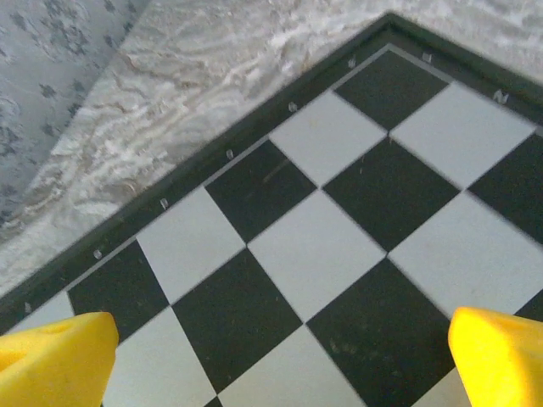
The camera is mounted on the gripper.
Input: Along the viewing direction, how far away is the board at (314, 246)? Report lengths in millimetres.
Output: around 132 millimetres
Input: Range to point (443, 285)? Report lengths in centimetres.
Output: around 11.4 centimetres
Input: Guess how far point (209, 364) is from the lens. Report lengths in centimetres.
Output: around 12.2 centimetres
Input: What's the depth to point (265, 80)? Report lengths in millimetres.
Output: around 240 millimetres
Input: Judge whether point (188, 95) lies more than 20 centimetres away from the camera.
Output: yes
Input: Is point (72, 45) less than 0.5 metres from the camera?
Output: yes
